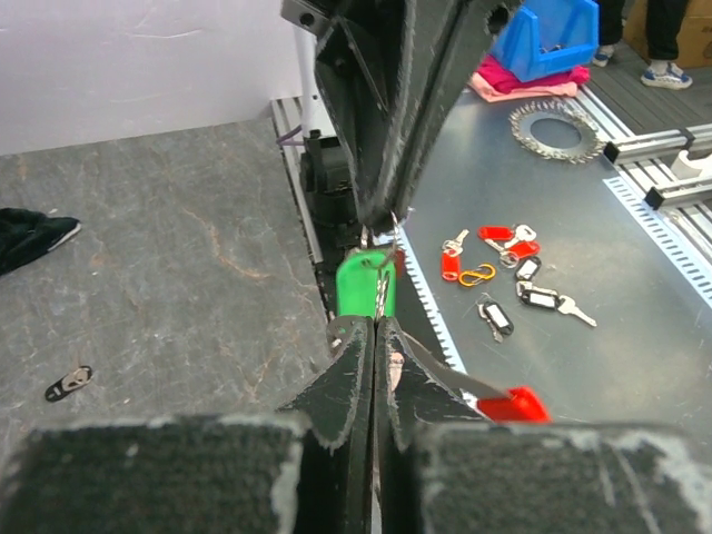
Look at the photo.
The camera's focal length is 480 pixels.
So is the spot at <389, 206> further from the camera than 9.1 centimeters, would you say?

yep

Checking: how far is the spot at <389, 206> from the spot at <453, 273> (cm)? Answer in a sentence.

The estimated distance from the spot at <453, 273> to the spot at <389, 206> is 46.0 centimeters.

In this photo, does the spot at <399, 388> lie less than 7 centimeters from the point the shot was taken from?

nope

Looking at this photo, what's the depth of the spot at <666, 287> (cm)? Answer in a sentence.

In this image, the depth of the spot at <666, 287> is roughly 59.8 centimeters.

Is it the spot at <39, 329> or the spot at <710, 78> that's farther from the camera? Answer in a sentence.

In this photo, of the spot at <39, 329> and the spot at <710, 78>, the more distant one is the spot at <710, 78>.

